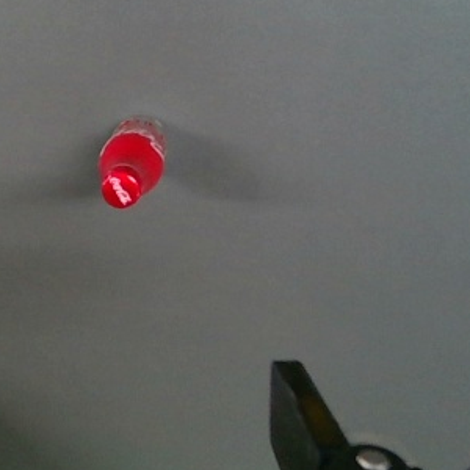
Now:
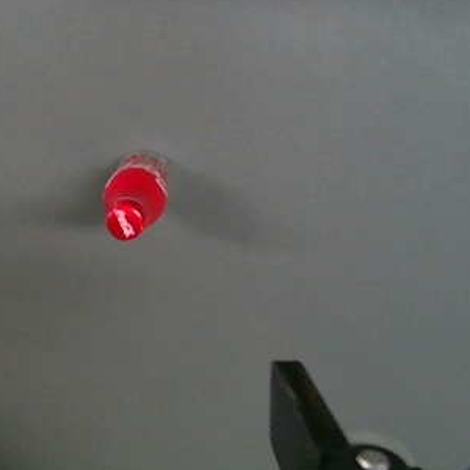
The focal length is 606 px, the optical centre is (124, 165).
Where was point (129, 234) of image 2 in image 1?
[126, 201]
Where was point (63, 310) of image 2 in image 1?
[72, 285]
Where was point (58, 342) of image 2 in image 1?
[70, 317]
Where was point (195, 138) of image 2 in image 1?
[188, 98]
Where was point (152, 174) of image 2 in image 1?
[147, 138]
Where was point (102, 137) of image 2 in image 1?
[94, 105]
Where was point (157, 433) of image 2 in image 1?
[178, 397]
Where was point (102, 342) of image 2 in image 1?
[114, 313]
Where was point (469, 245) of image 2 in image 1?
out of view
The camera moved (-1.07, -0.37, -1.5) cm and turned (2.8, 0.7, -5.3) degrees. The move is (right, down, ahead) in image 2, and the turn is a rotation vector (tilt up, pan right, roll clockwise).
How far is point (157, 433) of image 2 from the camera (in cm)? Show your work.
Match in image 1: (178, 397)
Lens distortion: small
With the camera's turn undone = (178, 397) rotated by (-2.8, -0.7, 5.3) degrees = (148, 435)
Disparity in x = 148 - 157 = -9 px, too small to triangulate
Depth: about 66.3 cm
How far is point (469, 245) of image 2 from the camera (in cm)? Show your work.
Match in image 1: out of view, so can't triangulate
Depth: about 59.6 cm
